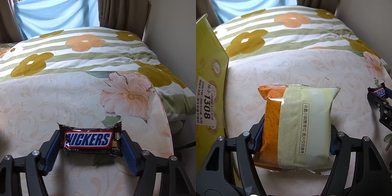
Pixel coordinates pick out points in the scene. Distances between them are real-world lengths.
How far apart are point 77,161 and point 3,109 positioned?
170 mm

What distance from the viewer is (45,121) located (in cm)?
12.8

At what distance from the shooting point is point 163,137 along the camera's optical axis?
0.10 metres

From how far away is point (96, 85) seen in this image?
6.62 inches

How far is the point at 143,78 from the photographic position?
0.590ft

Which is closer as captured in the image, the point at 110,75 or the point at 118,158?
the point at 118,158

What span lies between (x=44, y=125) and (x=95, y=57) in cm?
51.3

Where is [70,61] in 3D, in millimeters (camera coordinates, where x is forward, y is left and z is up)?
(530, 150, 205)

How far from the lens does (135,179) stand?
0.280 feet

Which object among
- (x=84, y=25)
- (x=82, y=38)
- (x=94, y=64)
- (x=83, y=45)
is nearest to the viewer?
(x=94, y=64)

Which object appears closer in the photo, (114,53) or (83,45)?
(114,53)

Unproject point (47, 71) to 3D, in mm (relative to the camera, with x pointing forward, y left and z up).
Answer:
(477, 256, 141)

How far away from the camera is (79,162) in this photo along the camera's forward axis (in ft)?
0.32

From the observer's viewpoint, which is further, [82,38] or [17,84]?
[82,38]

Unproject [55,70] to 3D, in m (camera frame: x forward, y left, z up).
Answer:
(0.480, 0.211, 0.142)

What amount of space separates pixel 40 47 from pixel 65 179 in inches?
34.03

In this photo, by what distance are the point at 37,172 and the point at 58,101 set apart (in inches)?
4.48

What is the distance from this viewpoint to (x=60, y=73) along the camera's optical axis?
18.9 cm

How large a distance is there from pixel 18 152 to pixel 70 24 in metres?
1.39

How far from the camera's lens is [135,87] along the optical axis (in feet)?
0.54

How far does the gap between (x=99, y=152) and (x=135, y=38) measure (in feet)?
2.91

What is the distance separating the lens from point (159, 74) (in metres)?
0.38

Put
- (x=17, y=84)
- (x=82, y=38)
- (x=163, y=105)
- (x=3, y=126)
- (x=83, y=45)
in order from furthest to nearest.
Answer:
(x=82, y=38) → (x=83, y=45) → (x=163, y=105) → (x=17, y=84) → (x=3, y=126)
